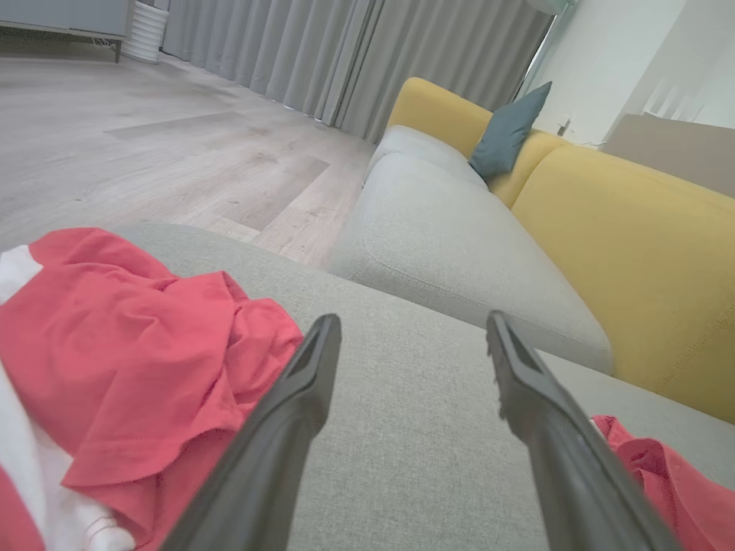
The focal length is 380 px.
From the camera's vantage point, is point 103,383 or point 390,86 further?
point 390,86

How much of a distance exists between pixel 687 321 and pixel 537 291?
26.4 cm

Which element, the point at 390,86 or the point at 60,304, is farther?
the point at 390,86

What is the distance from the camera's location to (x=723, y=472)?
0.344 meters

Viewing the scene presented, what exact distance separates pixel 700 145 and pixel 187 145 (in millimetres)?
1951

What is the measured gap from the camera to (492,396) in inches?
12.97

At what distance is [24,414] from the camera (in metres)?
0.183

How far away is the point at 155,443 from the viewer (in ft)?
0.596

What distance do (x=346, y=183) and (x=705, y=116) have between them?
1722 millimetres

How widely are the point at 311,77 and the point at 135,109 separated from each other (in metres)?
1.925

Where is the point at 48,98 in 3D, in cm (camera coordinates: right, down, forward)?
(-126.8, -70.7, 160.4)

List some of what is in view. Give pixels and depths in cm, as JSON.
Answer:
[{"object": "teal pillow", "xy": [507, 129], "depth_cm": 176.4}, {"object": "yellow backrest", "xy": [687, 267], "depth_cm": 63.0}]

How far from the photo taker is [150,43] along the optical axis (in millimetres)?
2770

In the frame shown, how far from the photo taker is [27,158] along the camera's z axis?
1.151 m

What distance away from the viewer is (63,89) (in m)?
1.757

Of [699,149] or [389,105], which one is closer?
[699,149]

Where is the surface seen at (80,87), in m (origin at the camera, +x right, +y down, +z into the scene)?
(-1.319, -0.869, 1.858)

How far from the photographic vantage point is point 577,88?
211.9 centimetres
